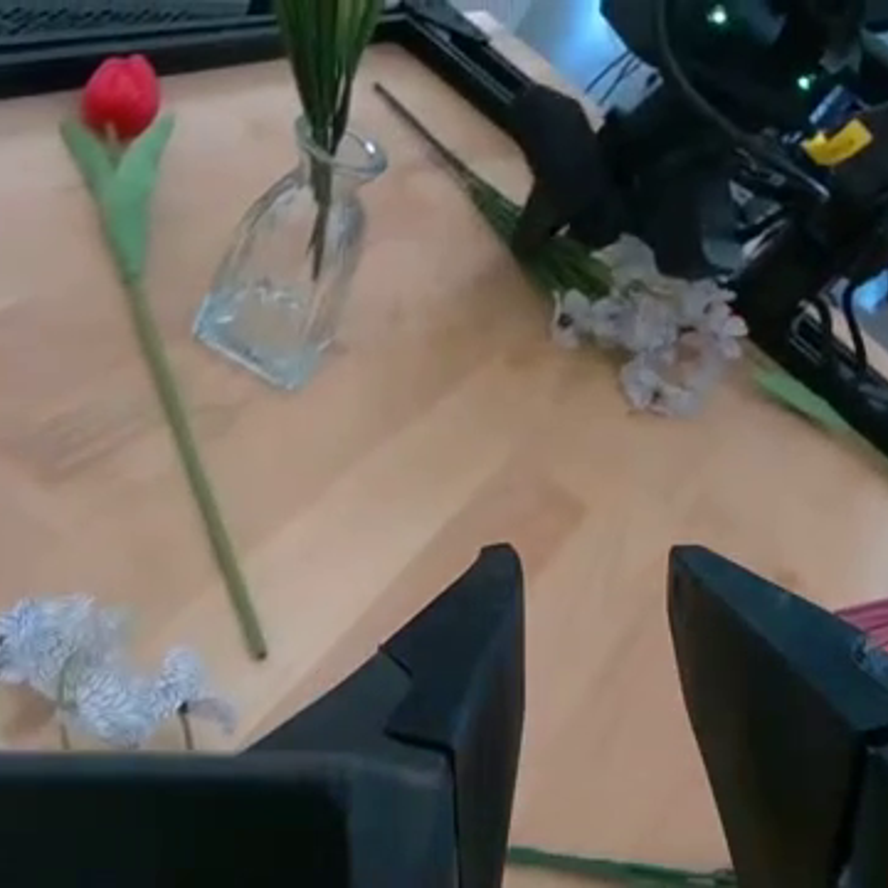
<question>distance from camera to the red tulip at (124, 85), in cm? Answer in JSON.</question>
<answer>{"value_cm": 40.1}</answer>
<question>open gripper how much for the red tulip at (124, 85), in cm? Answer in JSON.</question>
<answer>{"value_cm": 3.6}</answer>
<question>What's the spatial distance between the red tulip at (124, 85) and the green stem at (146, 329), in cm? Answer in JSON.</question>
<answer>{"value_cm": 14.4}</answer>
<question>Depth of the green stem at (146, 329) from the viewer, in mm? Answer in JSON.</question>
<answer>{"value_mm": 352}</answer>
